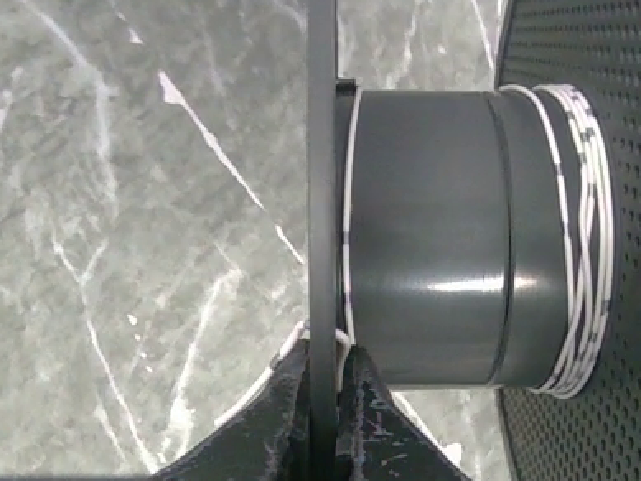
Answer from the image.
<question>Looking at this photo, what's the depth of the spot at [478, 149]?</question>
<answer>about 146 millimeters</answer>
<question>Find the distance between the spot at [254, 27] and the camera.</question>
<answer>about 450 millimeters</answer>
<question>Q: distance between the spot at [216, 410] and the spot at [254, 27]?</question>
<answer>about 236 millimeters</answer>
<question>Estimate the camera's range to the spot at [216, 410].</question>
<answer>about 426 millimeters</answer>
<question>is the camera less than 130 millimeters away from the spot at [205, 478]
Answer yes or no.</question>
<answer>yes</answer>
